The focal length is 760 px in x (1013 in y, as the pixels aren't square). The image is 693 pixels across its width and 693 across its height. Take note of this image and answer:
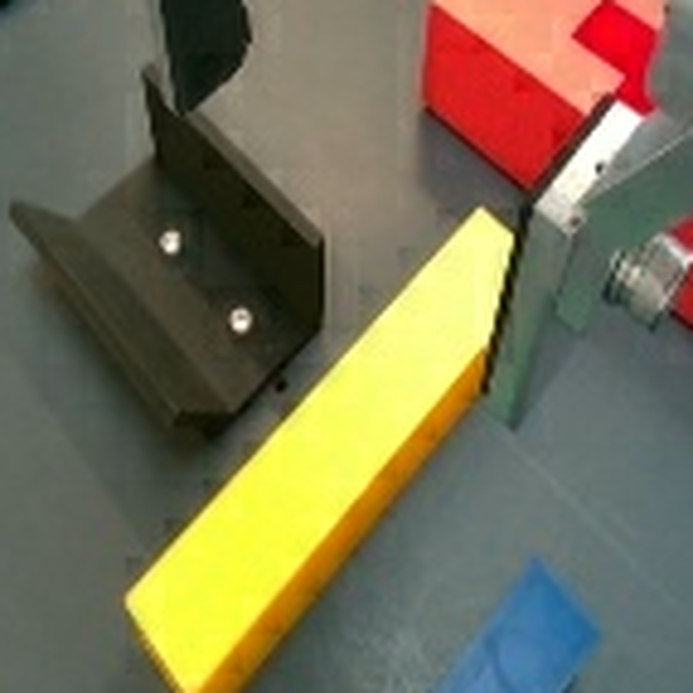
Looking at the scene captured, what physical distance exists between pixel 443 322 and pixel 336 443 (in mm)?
62

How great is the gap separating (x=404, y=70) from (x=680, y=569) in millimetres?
249

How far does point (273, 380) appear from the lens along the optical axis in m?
0.346

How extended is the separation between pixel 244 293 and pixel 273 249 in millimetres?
26

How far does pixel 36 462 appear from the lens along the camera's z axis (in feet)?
1.061

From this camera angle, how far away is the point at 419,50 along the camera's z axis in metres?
0.448

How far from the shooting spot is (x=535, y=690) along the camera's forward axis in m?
0.261

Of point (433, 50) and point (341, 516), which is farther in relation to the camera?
point (433, 50)

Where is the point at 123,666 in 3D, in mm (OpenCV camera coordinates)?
(-87, 93, 288)

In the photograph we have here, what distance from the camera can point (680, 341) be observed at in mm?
364

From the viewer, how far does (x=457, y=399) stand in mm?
325

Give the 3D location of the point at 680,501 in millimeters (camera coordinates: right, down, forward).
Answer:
(142, 50, 328)

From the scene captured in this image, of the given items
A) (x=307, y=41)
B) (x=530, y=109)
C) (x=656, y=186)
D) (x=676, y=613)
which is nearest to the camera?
(x=656, y=186)

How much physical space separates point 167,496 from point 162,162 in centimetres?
14.1

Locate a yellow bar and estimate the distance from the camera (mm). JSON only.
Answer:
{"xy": [322, 472], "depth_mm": 286}

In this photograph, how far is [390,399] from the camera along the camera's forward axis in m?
0.301

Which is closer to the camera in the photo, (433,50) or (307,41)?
(433,50)

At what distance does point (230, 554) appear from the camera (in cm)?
27.0
